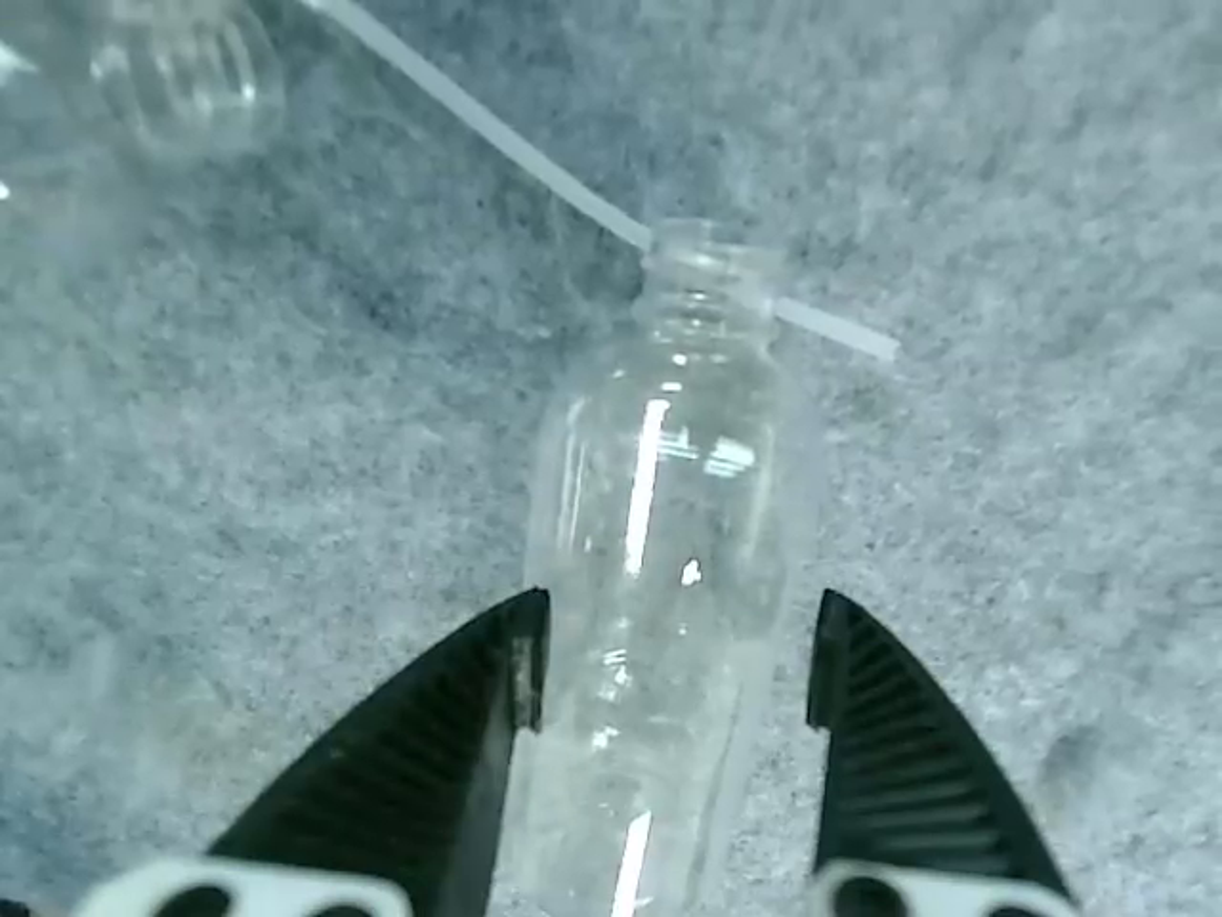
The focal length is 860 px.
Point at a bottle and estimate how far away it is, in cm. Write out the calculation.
Location: (655, 553)
Edge pixels: (527, 560), (782, 581)
Apparent size = √((782 − 527)² + (581 − 560)²) = 256 px
True size ≈ 4.5 cm
Depth = focal length × true size / apparent size = 860 × 4.5 / 256 = 15.1 cm
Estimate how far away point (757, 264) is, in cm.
13.4
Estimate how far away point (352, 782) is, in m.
0.088
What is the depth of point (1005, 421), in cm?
14.4
